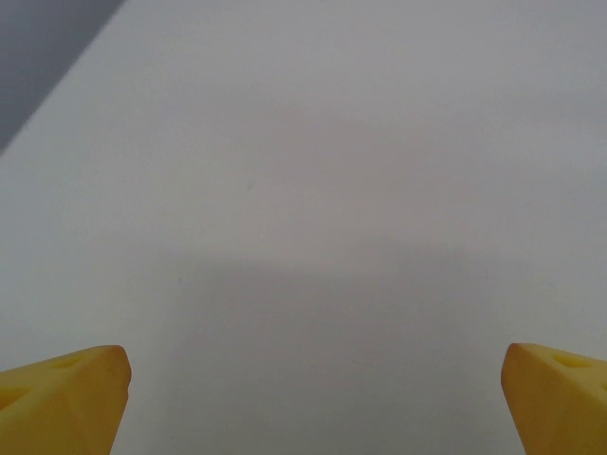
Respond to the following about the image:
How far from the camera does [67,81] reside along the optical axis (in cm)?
24.5

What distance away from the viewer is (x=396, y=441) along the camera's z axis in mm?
126

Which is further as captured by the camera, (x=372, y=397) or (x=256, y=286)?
(x=256, y=286)

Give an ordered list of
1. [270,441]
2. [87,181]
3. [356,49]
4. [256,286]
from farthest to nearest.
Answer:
[356,49] → [87,181] → [256,286] → [270,441]

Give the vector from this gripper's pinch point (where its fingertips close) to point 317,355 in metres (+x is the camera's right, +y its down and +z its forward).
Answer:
(0.005, 0.015, 0.050)

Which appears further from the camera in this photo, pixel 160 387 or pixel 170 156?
pixel 170 156

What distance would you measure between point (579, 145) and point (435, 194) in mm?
76

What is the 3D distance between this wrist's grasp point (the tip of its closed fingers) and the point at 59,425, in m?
0.05

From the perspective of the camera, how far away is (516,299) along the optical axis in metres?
0.14

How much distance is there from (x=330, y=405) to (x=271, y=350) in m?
0.03

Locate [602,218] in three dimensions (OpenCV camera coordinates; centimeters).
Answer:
(13.0, -0.4, 15.8)

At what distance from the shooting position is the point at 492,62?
21.2cm

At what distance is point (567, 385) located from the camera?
0.234 ft

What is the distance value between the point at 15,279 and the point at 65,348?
4.9cm

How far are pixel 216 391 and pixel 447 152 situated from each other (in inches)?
5.92

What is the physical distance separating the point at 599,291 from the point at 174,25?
29.4 centimetres

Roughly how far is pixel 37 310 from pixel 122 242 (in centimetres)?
4.6

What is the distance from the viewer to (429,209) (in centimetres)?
16.9

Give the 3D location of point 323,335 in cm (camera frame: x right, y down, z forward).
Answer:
(0.9, 4.2, 14.6)

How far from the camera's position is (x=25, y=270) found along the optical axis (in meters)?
0.18

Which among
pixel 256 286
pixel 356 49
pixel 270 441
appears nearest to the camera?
pixel 270 441

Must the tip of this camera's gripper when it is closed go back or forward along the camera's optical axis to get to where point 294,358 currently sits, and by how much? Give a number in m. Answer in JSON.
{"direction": "forward", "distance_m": 0.050}

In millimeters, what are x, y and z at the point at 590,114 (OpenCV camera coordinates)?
(146, -57, 185)

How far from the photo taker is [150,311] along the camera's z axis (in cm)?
15.9

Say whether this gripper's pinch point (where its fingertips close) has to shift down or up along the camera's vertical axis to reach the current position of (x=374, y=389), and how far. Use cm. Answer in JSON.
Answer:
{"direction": "down", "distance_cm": 2.4}

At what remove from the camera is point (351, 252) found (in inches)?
6.39

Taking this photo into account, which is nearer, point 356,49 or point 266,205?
point 266,205
